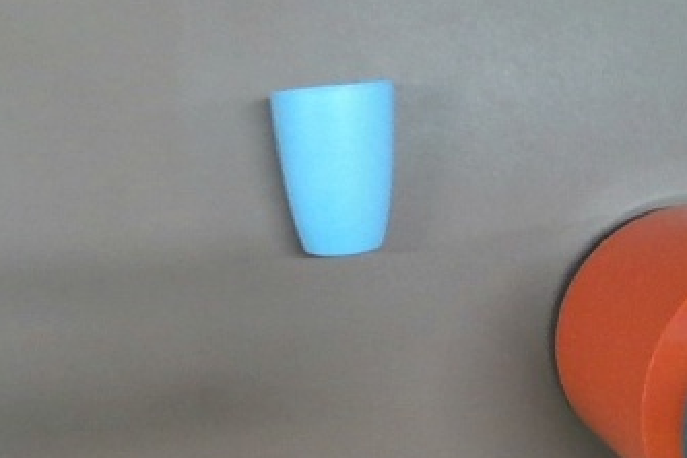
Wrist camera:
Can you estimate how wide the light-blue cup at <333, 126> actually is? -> 6.9 cm.
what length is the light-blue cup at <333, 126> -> 10.8 cm.
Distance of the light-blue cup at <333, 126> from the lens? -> 47.9 cm.
